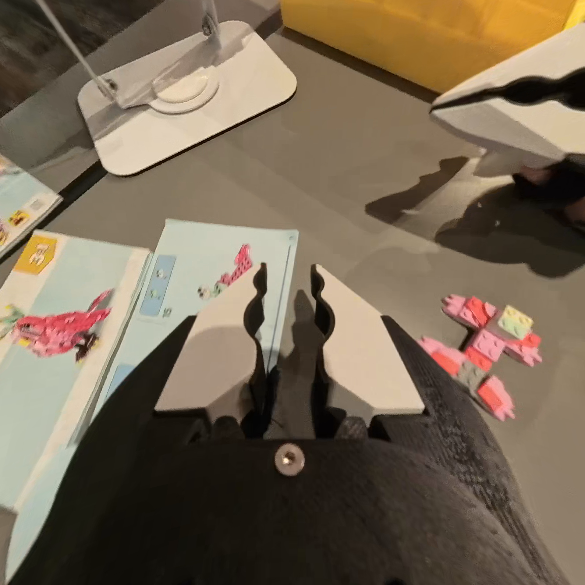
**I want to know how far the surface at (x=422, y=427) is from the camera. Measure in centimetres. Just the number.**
6.0

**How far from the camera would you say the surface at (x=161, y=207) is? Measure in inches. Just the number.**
9.3

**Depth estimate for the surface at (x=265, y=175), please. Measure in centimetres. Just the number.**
23.9

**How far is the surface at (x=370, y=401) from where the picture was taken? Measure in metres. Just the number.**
0.065

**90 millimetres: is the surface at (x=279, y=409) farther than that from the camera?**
yes

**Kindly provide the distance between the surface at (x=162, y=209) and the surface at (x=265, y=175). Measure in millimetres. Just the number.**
104

